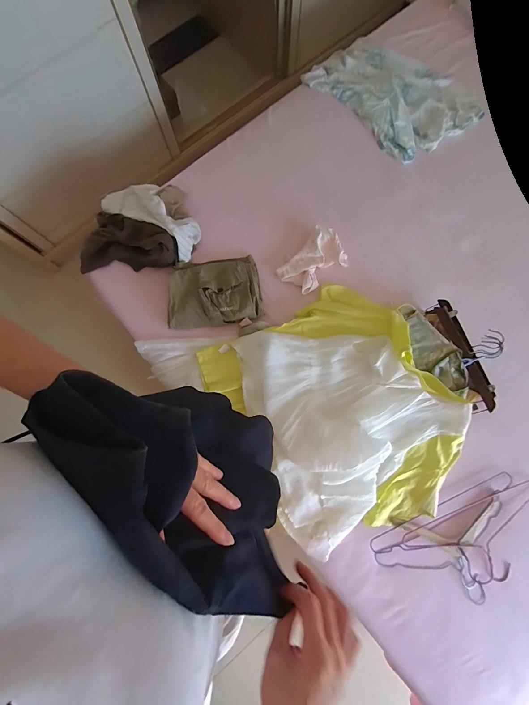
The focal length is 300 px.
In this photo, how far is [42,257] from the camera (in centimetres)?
136.3

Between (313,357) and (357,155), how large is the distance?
2.460 ft

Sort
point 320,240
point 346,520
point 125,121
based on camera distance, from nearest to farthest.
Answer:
point 346,520, point 320,240, point 125,121

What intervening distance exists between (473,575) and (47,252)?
1.936 m

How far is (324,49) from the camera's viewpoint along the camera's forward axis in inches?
59.59

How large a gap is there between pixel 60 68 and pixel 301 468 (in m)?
1.385

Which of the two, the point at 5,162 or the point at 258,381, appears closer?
the point at 258,381

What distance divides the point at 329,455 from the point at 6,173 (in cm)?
141.9

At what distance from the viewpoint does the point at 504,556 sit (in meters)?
0.773

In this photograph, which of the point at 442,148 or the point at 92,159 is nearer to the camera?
the point at 442,148

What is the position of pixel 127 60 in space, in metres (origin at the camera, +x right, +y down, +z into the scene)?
(-0.484, -1.035, 1.049)

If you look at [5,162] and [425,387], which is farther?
[5,162]

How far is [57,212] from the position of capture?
1.261 m

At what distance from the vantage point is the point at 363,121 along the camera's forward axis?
102.4 cm

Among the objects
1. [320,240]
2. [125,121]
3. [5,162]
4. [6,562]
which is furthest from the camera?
[125,121]

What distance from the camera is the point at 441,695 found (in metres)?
0.717

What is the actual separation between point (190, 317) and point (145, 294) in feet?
0.824

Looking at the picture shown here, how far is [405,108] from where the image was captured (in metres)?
1.010

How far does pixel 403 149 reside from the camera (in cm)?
99.9

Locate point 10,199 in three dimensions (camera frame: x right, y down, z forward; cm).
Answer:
(-94.9, -57.2, 110.8)

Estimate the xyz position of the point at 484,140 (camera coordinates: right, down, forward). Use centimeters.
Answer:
(72.0, -69.5, 97.2)

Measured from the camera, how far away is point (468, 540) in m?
0.780

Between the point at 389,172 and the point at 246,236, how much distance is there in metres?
0.538
